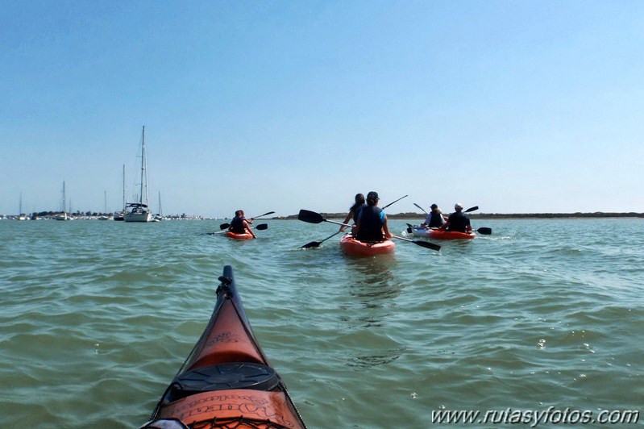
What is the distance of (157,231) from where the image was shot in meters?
30.1

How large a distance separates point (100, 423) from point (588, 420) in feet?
10.9

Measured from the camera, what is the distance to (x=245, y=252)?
13.9 meters

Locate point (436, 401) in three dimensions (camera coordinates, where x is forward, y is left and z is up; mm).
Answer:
(3391, -863, -1413)

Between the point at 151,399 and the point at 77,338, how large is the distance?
1.88m

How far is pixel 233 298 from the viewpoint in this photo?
12.6 feet

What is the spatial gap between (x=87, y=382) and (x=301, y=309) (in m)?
3.05

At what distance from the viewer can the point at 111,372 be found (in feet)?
12.7

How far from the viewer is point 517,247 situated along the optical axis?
1573 centimetres

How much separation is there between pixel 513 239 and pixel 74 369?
1974cm

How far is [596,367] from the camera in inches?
153

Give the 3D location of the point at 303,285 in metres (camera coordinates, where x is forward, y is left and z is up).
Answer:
(8.14, 0.34, -1.29)

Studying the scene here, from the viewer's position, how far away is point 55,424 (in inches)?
119

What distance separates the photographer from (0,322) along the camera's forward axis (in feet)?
17.3

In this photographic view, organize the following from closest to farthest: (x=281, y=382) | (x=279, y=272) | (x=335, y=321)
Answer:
1. (x=281, y=382)
2. (x=335, y=321)
3. (x=279, y=272)

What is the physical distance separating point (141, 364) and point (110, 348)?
0.62 m

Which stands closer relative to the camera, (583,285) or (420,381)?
(420,381)

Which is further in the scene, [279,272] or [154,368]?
[279,272]

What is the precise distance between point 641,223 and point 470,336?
186 ft

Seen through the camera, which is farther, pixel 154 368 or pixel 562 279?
pixel 562 279

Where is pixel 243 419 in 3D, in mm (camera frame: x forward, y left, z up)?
(2262, 393, -1032)

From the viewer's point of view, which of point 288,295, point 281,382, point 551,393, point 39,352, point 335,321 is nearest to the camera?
point 281,382

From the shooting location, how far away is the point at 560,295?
6.68 meters
